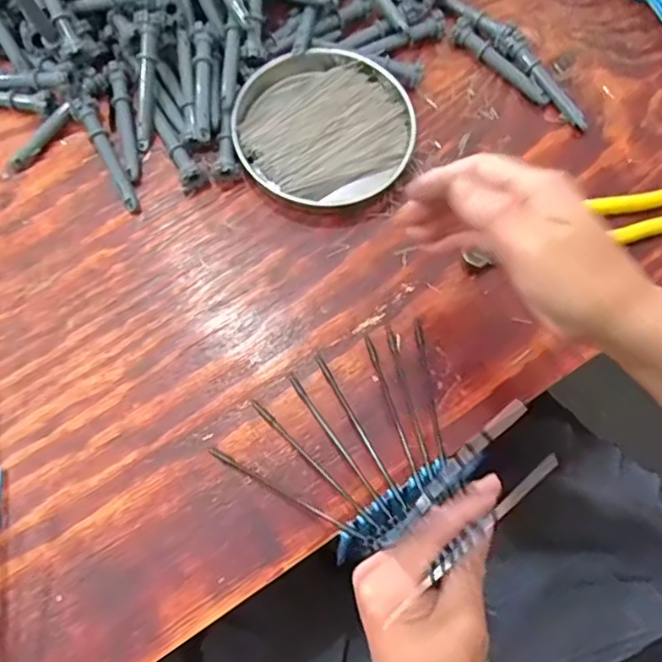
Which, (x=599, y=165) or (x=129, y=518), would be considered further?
(x=599, y=165)

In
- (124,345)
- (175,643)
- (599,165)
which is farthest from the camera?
(599,165)

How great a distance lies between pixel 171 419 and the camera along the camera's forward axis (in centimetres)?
39.9

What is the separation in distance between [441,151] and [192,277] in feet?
0.701

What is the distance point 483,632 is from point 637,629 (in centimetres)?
18.1

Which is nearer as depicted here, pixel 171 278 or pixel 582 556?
pixel 171 278

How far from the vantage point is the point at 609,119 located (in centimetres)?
48.9

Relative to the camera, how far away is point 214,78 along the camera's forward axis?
1.497 ft

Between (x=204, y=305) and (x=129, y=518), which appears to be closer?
(x=129, y=518)

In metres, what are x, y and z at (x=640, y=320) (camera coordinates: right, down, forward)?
(0.144, -0.005, 0.283)

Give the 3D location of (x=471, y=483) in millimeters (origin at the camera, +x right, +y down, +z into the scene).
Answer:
(75, 82, 326)

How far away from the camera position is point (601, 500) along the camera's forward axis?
518 mm

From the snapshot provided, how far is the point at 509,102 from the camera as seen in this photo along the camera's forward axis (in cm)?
49.1

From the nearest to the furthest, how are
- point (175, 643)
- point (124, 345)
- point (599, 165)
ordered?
point (175, 643)
point (124, 345)
point (599, 165)

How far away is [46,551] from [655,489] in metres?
0.498

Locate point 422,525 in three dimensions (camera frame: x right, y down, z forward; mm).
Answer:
(46, 97, 302)

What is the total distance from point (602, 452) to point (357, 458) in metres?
0.294

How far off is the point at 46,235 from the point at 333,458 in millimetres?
260

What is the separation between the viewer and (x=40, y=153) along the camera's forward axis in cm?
45.5

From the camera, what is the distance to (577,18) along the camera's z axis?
20.19 inches

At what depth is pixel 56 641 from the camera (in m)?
0.357

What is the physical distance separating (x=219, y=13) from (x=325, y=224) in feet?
0.601

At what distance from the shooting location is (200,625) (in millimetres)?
360
